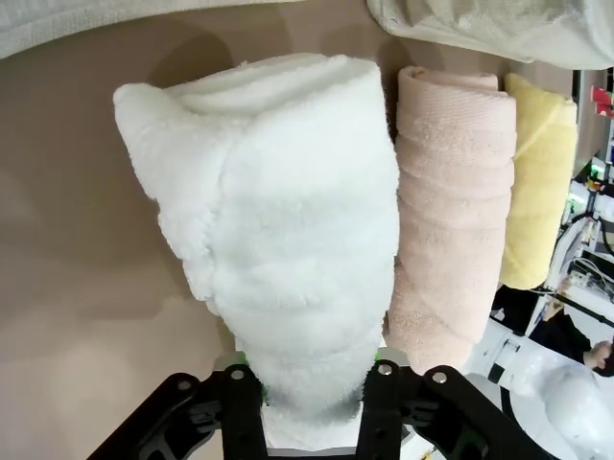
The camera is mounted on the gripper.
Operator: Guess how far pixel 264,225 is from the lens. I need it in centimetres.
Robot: 7.7 centimetres
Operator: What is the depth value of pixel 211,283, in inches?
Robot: 3.3 inches
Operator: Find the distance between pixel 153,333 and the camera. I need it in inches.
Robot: 5.9 inches
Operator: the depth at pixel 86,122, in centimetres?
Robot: 10.4 centimetres
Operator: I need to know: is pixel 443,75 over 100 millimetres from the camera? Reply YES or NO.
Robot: YES
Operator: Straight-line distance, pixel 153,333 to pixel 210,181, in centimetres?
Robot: 11.1 centimetres
